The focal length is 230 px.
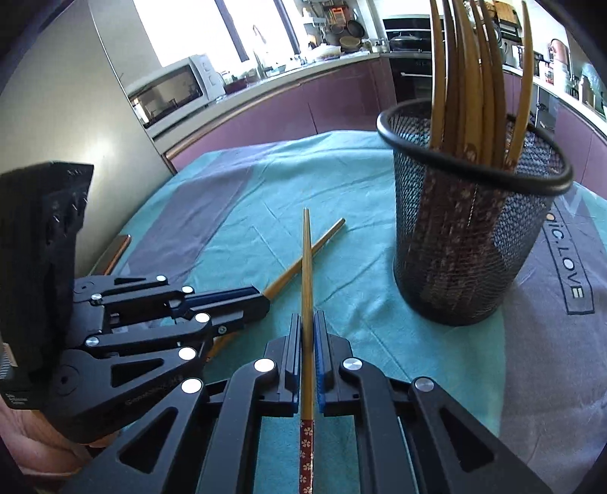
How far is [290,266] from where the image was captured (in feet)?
0.525

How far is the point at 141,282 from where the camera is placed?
0.399 ft

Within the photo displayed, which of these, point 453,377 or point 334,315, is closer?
point 453,377

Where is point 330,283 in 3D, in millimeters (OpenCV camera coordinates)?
(15, 13, 142)

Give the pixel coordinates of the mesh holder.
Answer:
(463,243)

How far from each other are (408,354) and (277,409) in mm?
72

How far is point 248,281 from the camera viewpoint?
0.163 m

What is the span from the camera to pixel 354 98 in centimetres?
123.6

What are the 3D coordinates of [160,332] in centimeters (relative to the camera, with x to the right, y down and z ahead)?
(-6.4, 3.1, 8.6)

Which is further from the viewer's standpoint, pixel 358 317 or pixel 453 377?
pixel 358 317

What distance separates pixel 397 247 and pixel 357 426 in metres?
0.091

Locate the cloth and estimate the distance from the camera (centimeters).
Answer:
[266,198], 22.4 centimeters

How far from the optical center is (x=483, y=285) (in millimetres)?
78

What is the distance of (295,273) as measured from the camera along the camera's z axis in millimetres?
154

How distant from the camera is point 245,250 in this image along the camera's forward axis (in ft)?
0.603

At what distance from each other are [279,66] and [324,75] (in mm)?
563

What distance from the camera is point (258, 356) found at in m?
0.124

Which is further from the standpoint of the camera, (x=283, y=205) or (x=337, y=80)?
(x=337, y=80)

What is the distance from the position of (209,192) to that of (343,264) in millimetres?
211
